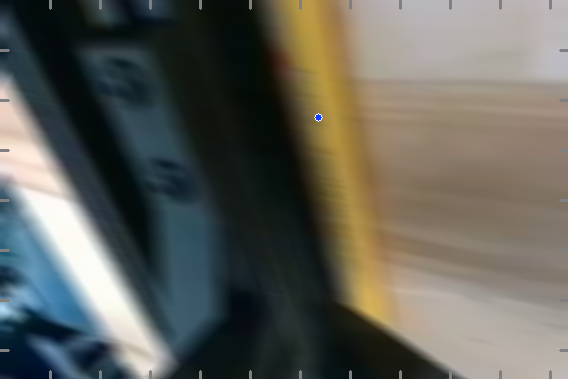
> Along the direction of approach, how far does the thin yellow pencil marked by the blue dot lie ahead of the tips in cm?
1.3
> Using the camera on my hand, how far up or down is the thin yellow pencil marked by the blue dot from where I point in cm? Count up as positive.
+3.8
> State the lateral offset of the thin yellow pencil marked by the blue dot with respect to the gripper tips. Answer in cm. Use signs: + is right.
+0.6
